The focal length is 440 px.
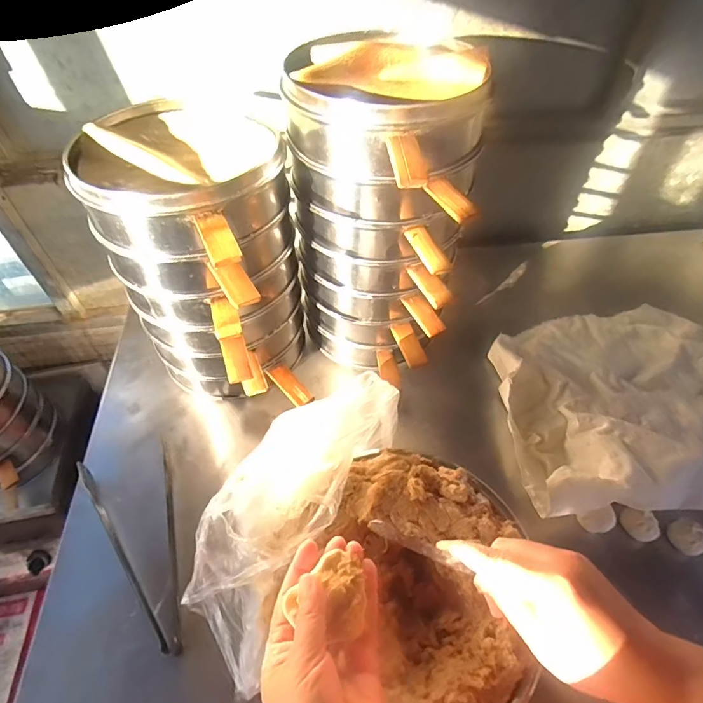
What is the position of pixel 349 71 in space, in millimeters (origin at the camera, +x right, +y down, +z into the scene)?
(-2, -314, 491)

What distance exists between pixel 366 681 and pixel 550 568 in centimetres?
14.0

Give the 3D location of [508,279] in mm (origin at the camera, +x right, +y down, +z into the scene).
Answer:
(316, -145, 879)

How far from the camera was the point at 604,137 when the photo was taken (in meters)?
0.834

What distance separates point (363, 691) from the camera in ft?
0.906

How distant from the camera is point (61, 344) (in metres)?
1.103

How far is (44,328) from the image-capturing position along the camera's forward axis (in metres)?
1.062

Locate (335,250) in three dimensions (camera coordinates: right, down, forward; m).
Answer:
(-0.021, -0.134, 0.581)

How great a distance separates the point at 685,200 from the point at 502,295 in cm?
48.4

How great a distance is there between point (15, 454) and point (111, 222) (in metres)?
0.756

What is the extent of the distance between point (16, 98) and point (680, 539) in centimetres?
115.6

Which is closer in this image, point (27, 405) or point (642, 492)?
point (642, 492)

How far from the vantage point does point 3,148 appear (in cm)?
73.0

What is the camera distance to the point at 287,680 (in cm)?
26.8

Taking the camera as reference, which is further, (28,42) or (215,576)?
(28,42)

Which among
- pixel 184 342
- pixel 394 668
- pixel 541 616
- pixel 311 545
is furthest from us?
pixel 184 342

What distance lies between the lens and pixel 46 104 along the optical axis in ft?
2.342

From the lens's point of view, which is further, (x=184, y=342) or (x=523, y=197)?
(x=523, y=197)

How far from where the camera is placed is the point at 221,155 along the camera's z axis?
0.813 m

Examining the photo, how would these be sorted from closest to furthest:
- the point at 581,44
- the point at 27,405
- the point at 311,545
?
the point at 311,545 < the point at 581,44 < the point at 27,405

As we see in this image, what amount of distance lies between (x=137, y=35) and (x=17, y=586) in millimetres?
1284

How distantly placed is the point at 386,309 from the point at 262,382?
0.216 metres

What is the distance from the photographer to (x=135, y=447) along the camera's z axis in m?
0.654
